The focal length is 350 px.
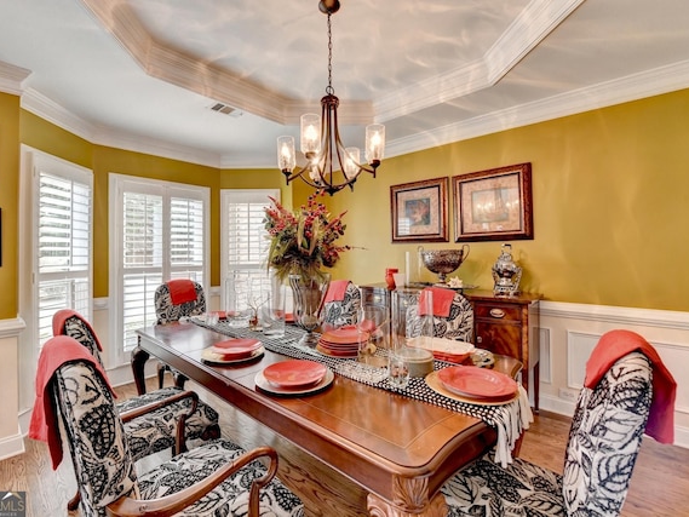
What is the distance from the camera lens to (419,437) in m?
1.03

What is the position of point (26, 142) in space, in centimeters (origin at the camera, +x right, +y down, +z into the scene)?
(-246, -90, 262)

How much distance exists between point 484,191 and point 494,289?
3.02ft

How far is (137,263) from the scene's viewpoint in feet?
12.2

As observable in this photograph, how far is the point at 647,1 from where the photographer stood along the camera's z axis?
186cm

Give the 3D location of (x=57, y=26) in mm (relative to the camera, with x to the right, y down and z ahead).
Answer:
(-1627, -1317, 1926)

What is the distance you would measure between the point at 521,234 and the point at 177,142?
3723 mm

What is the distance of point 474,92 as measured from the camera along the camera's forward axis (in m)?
2.75

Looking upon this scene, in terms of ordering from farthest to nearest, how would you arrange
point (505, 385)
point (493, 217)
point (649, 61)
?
point (493, 217)
point (649, 61)
point (505, 385)

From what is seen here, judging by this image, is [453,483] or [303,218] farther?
[303,218]

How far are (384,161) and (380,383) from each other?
10.3ft

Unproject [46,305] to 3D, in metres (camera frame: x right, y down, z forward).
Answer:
(-2.47, 0.39, 2.81)

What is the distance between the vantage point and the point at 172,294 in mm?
2856

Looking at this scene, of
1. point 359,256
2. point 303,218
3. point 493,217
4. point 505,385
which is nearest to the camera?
point 505,385

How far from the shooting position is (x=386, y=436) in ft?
3.41

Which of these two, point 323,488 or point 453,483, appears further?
point 323,488

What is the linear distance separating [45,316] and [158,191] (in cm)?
168

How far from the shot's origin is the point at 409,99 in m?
3.08

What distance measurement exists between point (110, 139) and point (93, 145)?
0.17 m

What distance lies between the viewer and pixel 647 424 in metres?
1.06

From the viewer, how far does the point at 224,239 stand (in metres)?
4.43

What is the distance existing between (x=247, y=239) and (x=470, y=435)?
3.89 meters
